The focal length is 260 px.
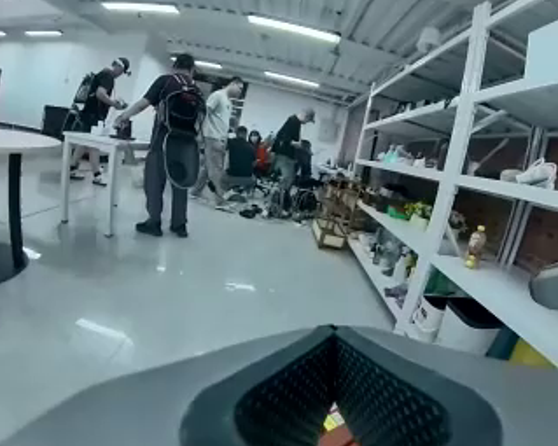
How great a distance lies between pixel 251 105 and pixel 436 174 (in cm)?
467.9

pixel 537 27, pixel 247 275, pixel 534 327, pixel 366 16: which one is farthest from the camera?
pixel 366 16

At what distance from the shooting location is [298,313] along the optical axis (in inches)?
62.48

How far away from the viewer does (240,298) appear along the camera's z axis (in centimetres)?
165.2

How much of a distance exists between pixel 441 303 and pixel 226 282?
132.9 cm

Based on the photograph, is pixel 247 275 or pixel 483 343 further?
pixel 247 275

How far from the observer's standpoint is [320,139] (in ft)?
17.158

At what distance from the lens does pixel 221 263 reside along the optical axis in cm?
207.2

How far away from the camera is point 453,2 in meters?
1.472

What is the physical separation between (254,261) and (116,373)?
1.382 m

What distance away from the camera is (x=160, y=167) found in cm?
211.4

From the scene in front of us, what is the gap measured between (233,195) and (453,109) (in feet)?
10.933

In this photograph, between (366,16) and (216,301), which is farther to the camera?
(366,16)

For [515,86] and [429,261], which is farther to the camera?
[429,261]

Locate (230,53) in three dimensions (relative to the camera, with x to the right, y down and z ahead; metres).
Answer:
(-1.137, -3.474, 4.940)

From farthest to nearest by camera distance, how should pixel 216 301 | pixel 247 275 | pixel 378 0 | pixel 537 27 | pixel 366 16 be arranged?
1. pixel 366 16
2. pixel 378 0
3. pixel 247 275
4. pixel 216 301
5. pixel 537 27

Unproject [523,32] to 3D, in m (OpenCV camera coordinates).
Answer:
(1.175, -0.954, 0.762)

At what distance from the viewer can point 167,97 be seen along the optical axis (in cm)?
190.0

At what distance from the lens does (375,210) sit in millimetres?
2183

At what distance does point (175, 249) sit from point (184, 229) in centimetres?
31.2

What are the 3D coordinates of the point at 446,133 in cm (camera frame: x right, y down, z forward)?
(146.0, -78.7, 194.4)

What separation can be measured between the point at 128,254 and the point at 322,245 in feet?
5.996

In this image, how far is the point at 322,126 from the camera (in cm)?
517.6
